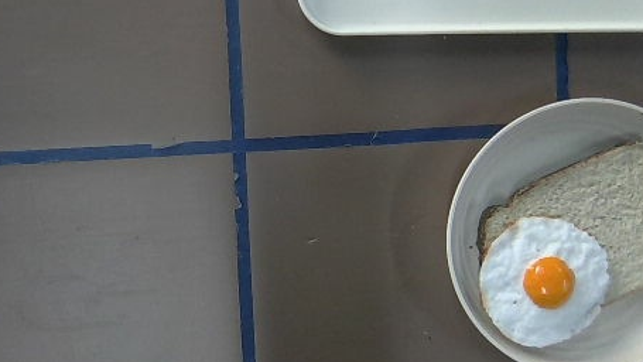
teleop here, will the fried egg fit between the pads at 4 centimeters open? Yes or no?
no
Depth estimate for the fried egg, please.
The depth is 45.7 centimeters.
